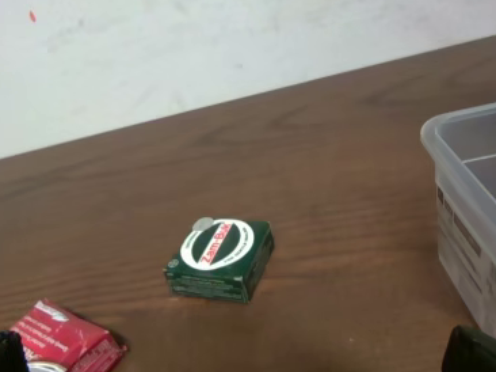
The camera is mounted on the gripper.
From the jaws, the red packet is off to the left as seen in the photo.
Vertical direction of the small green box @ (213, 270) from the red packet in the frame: up
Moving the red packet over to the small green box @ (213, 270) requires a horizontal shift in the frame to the right.
